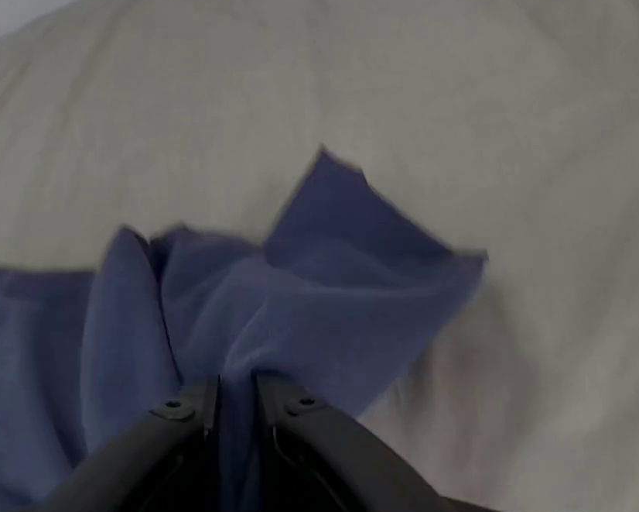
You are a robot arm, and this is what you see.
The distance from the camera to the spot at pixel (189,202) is 0.290m.
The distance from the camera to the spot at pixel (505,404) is 0.193m.
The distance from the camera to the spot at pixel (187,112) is 0.350m.
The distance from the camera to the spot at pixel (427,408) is 0.199m.
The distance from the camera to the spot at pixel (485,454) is 0.183m.
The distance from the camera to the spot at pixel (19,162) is 0.356m.
